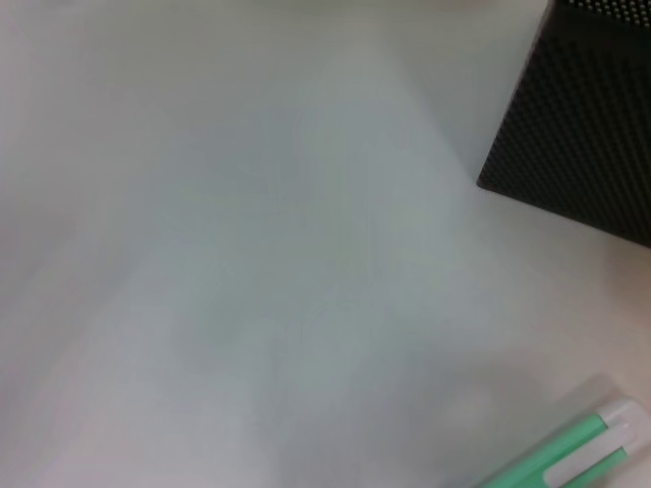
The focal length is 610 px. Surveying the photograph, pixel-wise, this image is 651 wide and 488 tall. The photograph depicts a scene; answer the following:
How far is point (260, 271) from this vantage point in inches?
8.53

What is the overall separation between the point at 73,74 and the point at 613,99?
195 millimetres

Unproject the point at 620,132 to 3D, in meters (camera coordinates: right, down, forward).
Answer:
(0.065, -0.026, 0.140)

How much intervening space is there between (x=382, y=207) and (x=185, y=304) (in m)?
0.077

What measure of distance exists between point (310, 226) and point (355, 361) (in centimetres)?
5.0

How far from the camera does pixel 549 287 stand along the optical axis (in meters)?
0.205

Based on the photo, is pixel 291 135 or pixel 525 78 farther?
pixel 291 135

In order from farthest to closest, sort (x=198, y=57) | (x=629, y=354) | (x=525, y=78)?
(x=198, y=57)
(x=629, y=354)
(x=525, y=78)

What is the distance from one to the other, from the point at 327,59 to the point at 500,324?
11.4 centimetres

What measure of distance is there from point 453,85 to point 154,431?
6.26 inches

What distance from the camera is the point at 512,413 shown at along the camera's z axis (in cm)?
19.9

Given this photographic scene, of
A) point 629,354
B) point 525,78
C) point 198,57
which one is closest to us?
point 525,78

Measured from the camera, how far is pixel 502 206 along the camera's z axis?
211mm

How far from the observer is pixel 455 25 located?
22.5 cm

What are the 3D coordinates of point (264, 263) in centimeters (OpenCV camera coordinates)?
(-2.4, 0.6, 21.7)

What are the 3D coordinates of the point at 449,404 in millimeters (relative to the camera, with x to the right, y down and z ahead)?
(38, 52, 202)

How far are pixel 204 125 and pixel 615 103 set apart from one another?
146 mm

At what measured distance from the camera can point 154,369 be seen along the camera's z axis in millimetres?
215

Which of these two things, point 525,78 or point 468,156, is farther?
point 468,156

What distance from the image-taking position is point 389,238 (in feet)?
0.701

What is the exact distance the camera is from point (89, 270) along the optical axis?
22.4 centimetres

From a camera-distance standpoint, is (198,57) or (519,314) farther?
(198,57)

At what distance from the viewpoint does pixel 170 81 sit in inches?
9.18
